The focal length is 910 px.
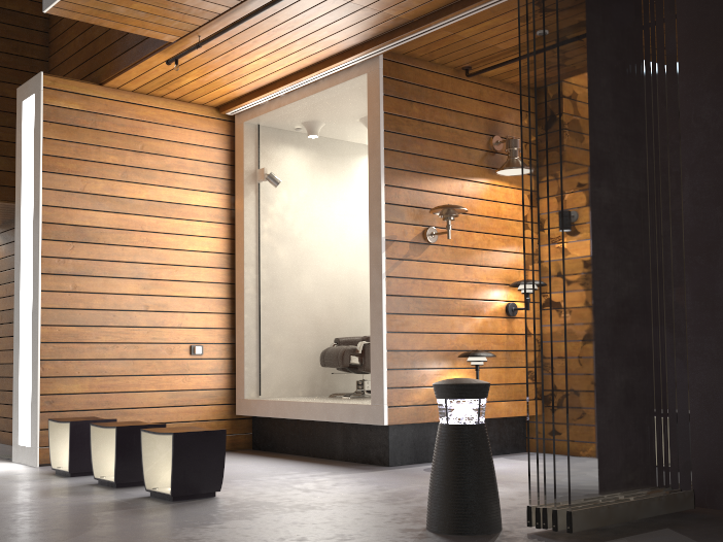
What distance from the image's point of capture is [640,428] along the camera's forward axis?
429cm

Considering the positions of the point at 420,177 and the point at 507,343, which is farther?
the point at 507,343

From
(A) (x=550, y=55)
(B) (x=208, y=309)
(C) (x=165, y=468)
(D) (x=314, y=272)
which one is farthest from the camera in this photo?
(D) (x=314, y=272)

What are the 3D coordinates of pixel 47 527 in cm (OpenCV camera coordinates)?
(-151, 123, 433)

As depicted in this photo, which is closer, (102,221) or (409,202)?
(409,202)

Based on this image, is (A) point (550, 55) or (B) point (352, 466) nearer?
(A) point (550, 55)

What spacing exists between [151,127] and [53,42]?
1.50 metres

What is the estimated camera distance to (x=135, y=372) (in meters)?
7.49

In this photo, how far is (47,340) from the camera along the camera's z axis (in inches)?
278

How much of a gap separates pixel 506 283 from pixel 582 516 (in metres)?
3.59

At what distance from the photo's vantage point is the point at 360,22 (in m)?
6.22

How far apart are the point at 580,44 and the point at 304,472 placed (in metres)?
3.58

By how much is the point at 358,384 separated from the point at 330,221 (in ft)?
5.37

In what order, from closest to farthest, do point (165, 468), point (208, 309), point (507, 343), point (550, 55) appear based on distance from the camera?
point (550, 55) < point (165, 468) < point (507, 343) < point (208, 309)

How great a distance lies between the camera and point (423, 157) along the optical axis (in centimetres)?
694

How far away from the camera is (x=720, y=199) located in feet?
15.6

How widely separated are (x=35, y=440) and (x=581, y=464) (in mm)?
4587

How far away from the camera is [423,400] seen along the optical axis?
6.73 m

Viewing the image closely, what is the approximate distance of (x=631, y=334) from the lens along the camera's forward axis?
4309 millimetres

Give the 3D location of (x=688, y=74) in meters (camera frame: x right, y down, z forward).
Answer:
(1.75, -1.05, 4.94)

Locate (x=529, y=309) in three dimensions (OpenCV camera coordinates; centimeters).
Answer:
(77, 18, 420)

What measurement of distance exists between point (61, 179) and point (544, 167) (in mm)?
4429

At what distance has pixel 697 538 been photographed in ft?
12.8
